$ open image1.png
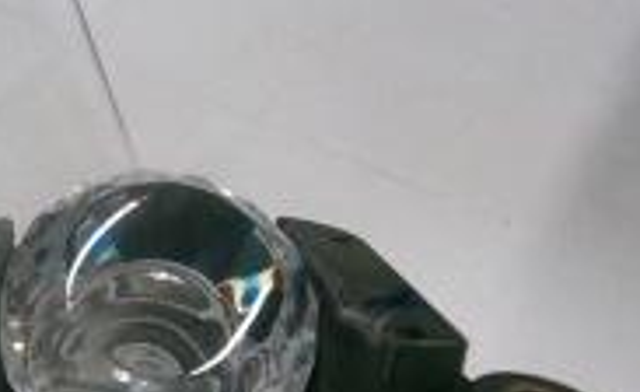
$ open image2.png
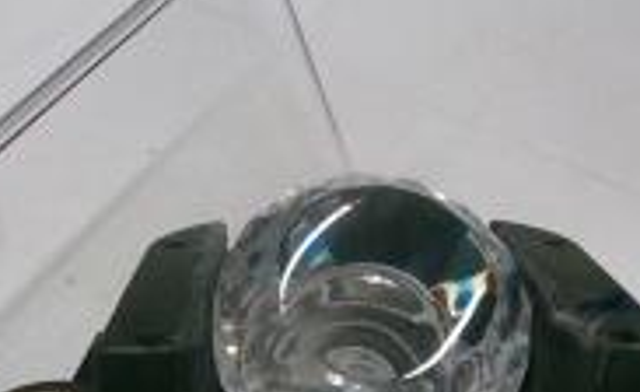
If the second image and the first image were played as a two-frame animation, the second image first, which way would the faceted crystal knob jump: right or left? left
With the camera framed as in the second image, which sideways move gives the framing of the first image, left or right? right
